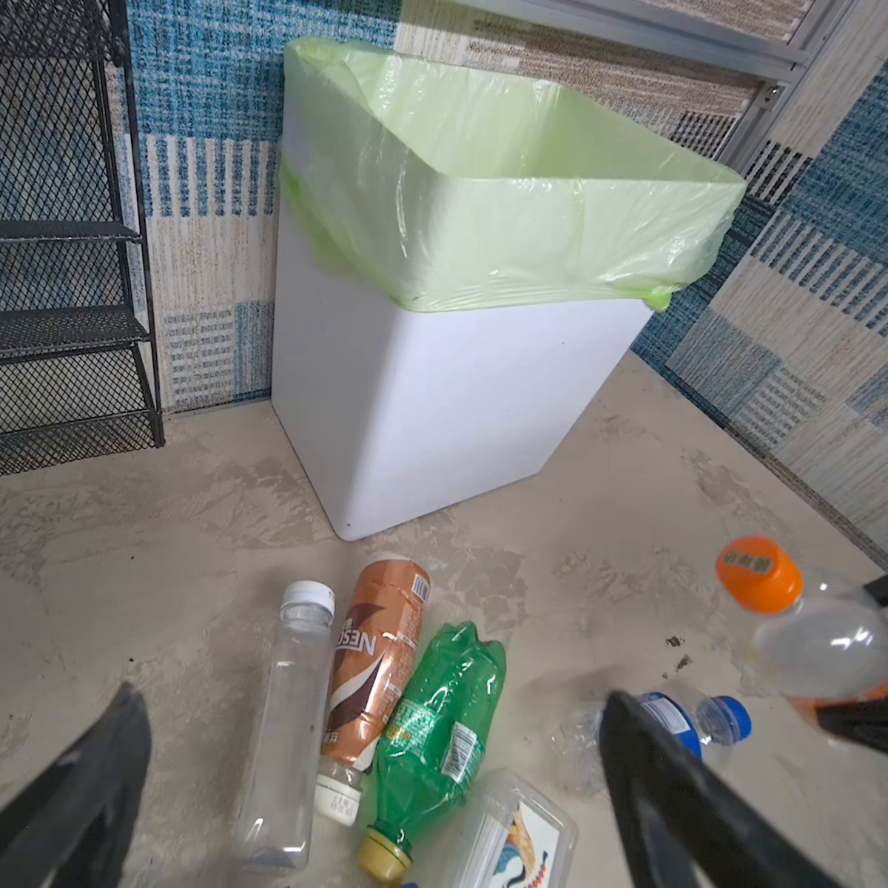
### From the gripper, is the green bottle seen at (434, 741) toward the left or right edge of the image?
right

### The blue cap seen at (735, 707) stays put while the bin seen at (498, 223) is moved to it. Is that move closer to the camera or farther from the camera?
farther

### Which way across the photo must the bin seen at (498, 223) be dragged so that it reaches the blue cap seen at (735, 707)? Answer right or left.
right

